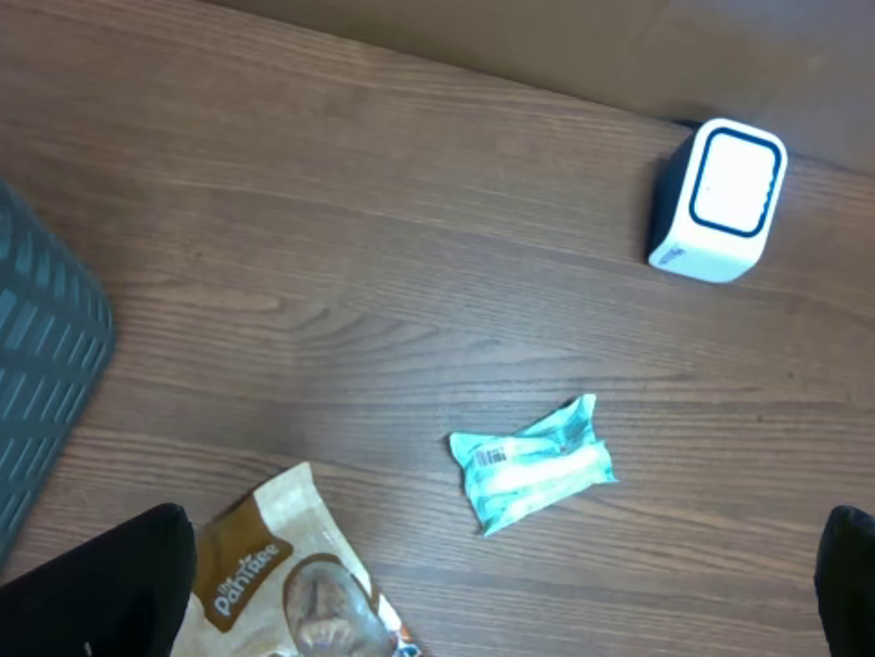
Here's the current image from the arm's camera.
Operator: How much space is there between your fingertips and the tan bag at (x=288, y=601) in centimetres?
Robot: Approximately 37.4 centimeters.
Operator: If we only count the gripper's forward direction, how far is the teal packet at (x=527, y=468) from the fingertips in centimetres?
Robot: Approximately 31.9 centimeters.
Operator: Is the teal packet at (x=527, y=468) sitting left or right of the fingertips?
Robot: I'm going with right.
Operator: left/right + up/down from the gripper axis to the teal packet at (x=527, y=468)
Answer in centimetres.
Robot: Move 2.3 centimeters right and 24.4 centimeters down.
